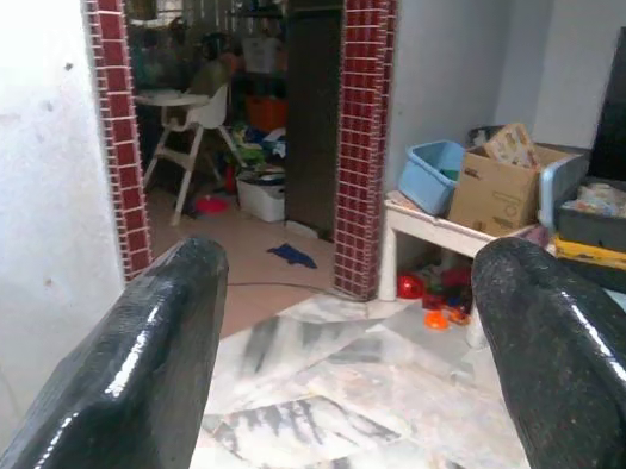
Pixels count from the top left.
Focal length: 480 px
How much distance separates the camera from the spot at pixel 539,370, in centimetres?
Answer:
7.5 cm.
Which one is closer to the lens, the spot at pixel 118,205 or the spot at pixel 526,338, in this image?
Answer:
The spot at pixel 526,338.
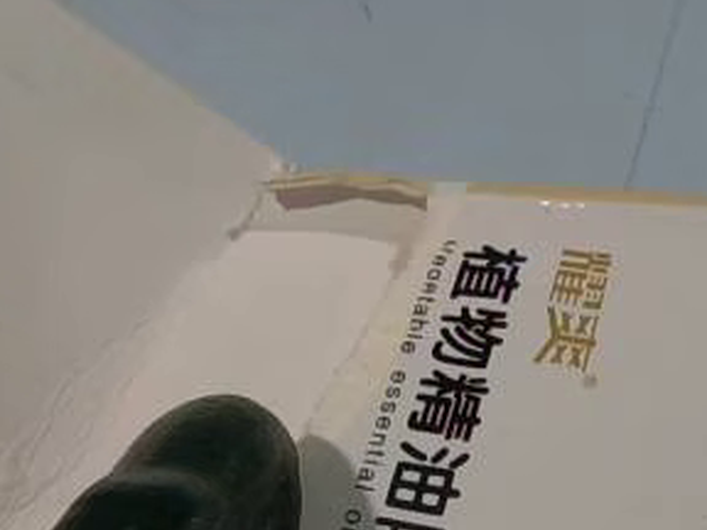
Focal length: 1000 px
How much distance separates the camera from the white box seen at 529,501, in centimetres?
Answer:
10.1 cm.
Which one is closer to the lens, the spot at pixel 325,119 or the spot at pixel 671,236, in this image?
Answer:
The spot at pixel 671,236.
